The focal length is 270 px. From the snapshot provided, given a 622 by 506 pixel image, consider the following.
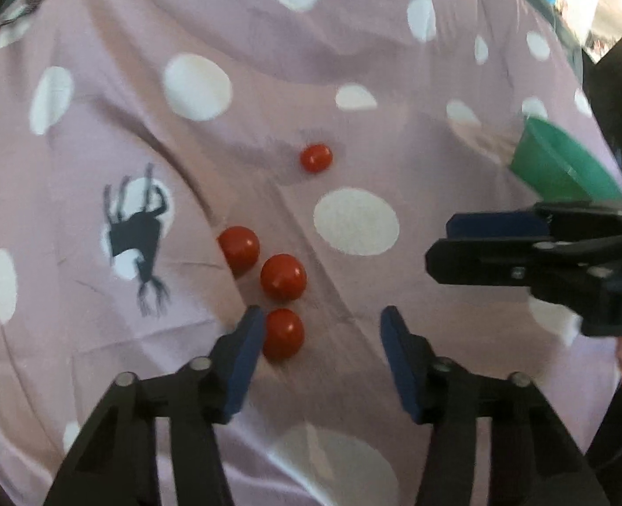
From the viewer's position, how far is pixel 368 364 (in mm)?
146

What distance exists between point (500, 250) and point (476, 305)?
0.105 metres

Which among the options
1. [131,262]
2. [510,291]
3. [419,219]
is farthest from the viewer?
[419,219]

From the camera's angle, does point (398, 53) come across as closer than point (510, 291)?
No

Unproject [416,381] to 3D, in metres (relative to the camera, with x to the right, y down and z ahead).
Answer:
(0.032, 0.040, 0.072)

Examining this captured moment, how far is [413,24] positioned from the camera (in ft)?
0.819

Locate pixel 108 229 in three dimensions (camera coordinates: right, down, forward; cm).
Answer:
(-14.6, -1.5, 15.2)

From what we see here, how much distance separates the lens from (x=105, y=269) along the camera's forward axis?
0.500ft

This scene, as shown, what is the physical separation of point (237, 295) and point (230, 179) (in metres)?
0.115

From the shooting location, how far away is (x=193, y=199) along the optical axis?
0.532 ft

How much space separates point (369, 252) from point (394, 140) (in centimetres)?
14.6

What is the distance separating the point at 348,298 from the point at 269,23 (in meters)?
0.277

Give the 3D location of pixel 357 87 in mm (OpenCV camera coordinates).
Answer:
(57, -213, 296)

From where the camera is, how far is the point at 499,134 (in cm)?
32.0

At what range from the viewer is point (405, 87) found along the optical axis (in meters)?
0.318

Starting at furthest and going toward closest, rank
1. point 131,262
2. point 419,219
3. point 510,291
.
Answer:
point 419,219 > point 510,291 > point 131,262

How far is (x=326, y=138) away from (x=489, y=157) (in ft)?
0.569

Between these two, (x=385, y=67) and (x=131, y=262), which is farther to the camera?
(x=385, y=67)

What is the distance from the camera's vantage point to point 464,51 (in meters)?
0.320

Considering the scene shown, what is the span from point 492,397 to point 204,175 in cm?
22.2

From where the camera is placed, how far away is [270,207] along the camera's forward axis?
21.4cm

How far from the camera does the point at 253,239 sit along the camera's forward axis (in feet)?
0.575

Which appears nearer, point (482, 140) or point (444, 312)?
point (444, 312)
